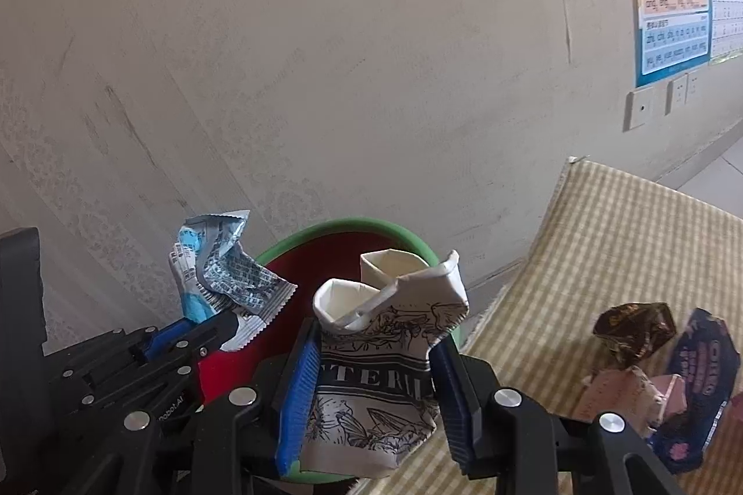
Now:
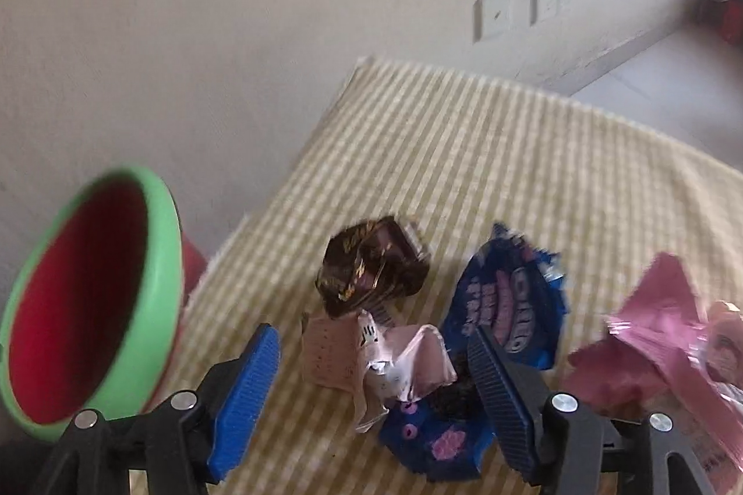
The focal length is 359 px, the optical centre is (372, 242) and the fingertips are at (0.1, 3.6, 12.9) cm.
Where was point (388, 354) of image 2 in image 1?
[660, 393]
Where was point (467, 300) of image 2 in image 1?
[680, 361]
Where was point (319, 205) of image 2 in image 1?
[570, 286]
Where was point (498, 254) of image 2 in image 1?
[701, 331]
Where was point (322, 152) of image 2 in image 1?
[564, 241]
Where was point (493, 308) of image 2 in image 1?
[695, 366]
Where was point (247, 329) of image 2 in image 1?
[520, 381]
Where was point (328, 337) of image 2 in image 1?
[607, 385]
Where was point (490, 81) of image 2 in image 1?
[671, 191]
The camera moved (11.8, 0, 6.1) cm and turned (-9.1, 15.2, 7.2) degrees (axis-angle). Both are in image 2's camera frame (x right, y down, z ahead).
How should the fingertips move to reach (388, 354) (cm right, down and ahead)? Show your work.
Same point in image 1: (660, 393)
Lens distortion: too large to triangulate
Depth by eye ≈ 12.2 cm
Right of the camera ≈ 0.5 cm
Down from the camera ≈ 4.0 cm
Offset = (right, down, depth) − fingertips = (0.5, 4.0, 12.2) − (0.1, 3.6, 12.9) = (0.4, 0.4, -0.7) cm
Between the fingers? yes
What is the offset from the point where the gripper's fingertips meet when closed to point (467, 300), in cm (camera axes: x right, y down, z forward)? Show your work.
Same point in image 1: (680, 361)
Lens distortion: too large to triangulate
Depth by eye ≈ 14.3 cm
Right of the camera = (x − centre x) × depth ÷ focal length = (467 − 372) × 14.3 ÷ 359 = 3.8 cm
Down from the camera = (y − centre y) × depth ÷ focal length = (300 − 242) × 14.3 ÷ 359 = 2.3 cm
Offset = (right, down, depth) − fingertips = (3.8, 2.3, 14.3) − (0.1, 3.6, 12.9) = (3.7, -1.3, 1.4) cm
Between the fingers? no
